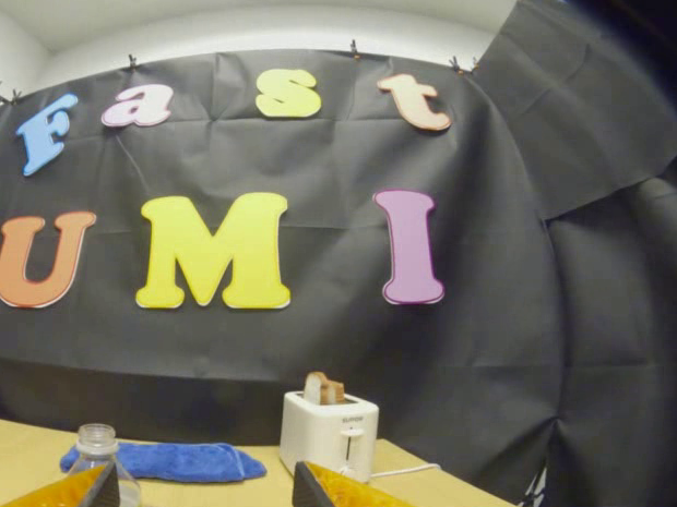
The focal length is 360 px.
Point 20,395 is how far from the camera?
Depth: 51.5 cm.
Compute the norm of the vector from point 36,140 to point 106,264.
It's about 70.2 cm.
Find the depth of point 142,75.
That's 100.1 cm.
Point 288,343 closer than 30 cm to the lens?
No
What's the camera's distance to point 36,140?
Roughly 82.3 cm.
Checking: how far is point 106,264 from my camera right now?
Close to 69.0 cm.
